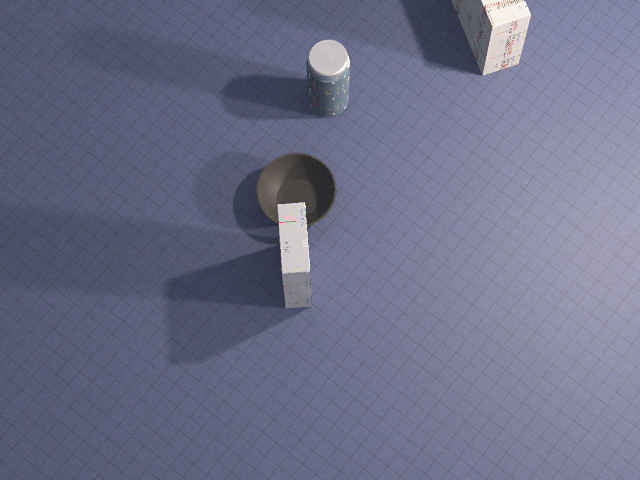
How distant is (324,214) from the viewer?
229.0cm

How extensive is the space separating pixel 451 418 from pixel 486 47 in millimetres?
550

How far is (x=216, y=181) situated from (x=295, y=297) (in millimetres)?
238

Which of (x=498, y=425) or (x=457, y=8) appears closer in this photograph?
(x=498, y=425)

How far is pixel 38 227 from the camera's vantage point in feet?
7.656

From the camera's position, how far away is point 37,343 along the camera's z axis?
89.64 inches

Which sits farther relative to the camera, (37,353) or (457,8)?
(457,8)

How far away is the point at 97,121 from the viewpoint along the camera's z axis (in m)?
2.387

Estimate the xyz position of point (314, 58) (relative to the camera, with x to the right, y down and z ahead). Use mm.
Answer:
(-8, -261, 2250)

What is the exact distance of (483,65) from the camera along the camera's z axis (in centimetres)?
237.6

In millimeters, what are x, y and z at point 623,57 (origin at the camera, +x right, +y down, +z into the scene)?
(467, -281, 2411)

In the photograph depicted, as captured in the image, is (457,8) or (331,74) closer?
(331,74)

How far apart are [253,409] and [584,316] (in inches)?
19.66

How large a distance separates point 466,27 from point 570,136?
23.2cm

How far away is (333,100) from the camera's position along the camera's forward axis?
2323mm

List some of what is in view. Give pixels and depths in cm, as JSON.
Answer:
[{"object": "jar", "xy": [328, 78], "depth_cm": 225.2}]

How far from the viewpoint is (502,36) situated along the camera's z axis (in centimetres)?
228.9

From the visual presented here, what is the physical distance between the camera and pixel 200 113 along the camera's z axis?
238.9 cm
